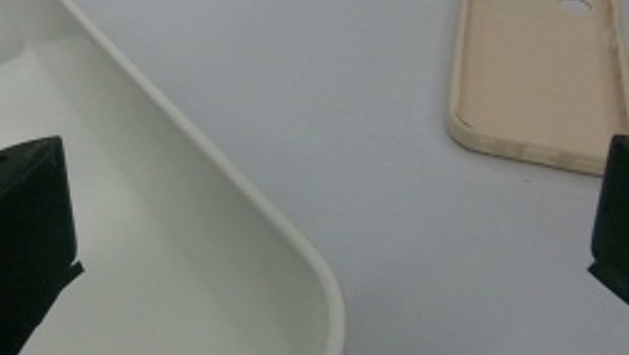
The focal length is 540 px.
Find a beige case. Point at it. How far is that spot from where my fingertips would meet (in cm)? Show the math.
Where the fingertips would meet: at (335, 151), depth ≈ 11.4 cm
Beige case: at (540, 106), depth ≈ 25.8 cm
Forward = object depth - fingertip depth = 25.8 - 11.4 = 14.4 cm
Right of the fingertips ≈ 11.0 cm
Down from the fingertips ≈ -1.2 cm
Straight-line distance = √(forward² + right² + down²) = √(14.4² + 11.0² + (-1.2)²) = 18.2 cm
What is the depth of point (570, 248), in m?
0.206
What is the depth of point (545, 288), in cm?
19.5
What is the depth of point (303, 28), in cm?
30.9
